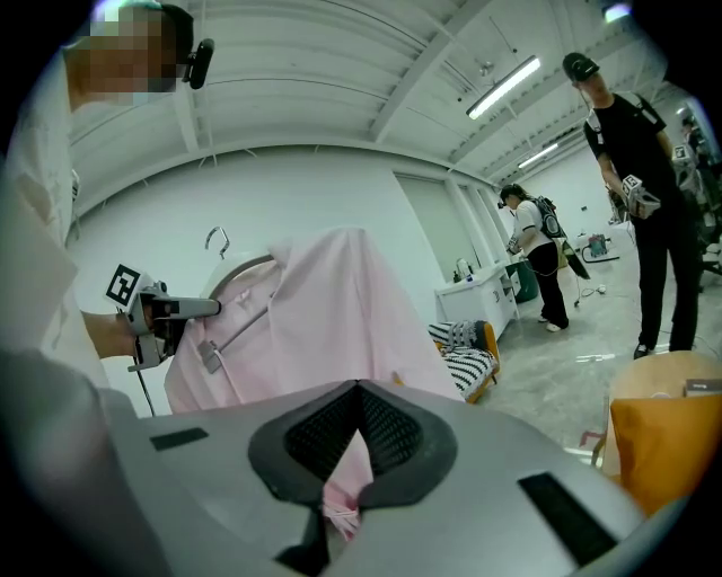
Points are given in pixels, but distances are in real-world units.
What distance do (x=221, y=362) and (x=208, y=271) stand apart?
110.6 centimetres

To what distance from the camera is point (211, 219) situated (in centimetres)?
95.4

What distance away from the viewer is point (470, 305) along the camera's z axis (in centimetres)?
138.3

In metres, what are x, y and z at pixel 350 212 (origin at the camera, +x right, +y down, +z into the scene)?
(-0.081, -0.714, 1.448)

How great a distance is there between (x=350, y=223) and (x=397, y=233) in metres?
0.503

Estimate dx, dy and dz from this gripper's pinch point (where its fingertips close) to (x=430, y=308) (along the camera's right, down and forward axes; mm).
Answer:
(708, 109, 1503)

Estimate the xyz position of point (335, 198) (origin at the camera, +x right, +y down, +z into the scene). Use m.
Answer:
(-0.212, -0.834, 1.411)

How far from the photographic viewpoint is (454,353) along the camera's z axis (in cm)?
110.6

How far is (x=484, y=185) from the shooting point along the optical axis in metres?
3.114

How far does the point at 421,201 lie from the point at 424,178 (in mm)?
565

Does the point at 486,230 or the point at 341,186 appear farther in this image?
the point at 486,230

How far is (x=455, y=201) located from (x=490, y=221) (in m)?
0.939

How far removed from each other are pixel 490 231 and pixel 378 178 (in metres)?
2.620

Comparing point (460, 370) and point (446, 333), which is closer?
point (460, 370)

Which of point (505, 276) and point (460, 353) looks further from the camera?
point (505, 276)

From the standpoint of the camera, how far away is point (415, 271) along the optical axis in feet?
5.333

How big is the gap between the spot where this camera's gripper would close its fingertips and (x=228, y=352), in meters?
0.213

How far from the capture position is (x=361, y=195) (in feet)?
5.067

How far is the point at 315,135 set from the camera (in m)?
1.230

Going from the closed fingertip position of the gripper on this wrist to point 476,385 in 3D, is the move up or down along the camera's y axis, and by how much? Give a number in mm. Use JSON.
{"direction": "down", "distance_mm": 498}

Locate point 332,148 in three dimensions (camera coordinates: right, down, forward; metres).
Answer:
(-0.293, -1.560, 1.519)

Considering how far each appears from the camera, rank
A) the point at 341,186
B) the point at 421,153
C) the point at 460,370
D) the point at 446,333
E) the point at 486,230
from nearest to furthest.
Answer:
the point at 460,370 → the point at 446,333 → the point at 341,186 → the point at 421,153 → the point at 486,230

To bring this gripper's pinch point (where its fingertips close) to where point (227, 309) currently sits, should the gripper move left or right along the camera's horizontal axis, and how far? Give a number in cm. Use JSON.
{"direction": "left", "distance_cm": 19.4}

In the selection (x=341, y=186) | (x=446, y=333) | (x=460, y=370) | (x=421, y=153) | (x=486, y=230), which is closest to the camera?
(x=460, y=370)

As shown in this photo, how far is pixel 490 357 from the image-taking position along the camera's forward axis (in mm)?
915

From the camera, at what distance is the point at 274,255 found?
0.778ft

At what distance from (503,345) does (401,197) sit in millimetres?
1944
